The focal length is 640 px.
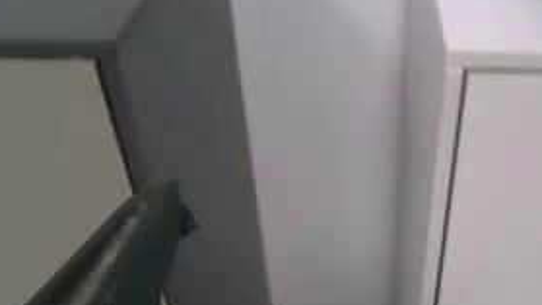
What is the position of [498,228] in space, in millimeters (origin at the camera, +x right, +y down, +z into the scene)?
(113, 37, 304)

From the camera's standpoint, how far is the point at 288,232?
1.974ft

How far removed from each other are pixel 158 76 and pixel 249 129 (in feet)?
0.715

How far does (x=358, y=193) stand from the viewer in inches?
22.25

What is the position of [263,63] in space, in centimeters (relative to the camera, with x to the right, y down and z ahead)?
(-0.4, -6.8, 51.3)

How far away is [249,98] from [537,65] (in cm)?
30.2

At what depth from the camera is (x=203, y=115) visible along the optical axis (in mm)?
416

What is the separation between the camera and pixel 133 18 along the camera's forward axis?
30.3 centimetres

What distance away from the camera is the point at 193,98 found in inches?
15.61

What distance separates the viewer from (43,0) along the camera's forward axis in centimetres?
31.8

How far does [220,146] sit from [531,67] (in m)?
0.251

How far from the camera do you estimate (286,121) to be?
1.764 feet

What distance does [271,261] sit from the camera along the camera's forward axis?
0.628m

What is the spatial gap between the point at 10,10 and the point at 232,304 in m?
0.274

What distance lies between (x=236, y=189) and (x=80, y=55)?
0.796ft

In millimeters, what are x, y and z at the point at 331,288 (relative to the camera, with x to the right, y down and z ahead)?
(61, 138, 636)

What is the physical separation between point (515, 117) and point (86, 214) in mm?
211

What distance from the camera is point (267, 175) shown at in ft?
1.873
